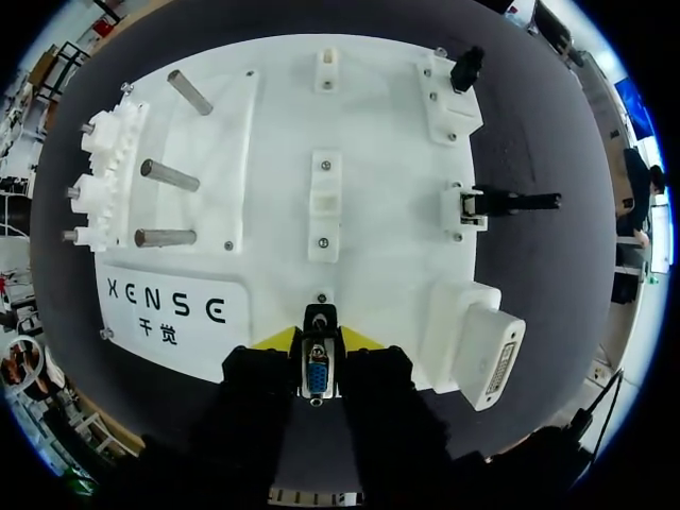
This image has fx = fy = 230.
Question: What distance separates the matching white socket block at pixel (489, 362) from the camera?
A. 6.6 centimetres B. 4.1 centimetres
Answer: A

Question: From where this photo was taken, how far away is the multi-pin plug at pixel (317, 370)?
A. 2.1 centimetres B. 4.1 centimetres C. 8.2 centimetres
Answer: C

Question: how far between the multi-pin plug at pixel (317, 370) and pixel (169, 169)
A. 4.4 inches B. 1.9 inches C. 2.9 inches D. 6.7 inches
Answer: A

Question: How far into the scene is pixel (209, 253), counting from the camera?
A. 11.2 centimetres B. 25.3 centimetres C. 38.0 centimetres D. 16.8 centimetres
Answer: A

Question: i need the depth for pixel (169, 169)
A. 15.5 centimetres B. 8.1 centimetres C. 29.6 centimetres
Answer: B

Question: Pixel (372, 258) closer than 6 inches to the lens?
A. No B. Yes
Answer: B

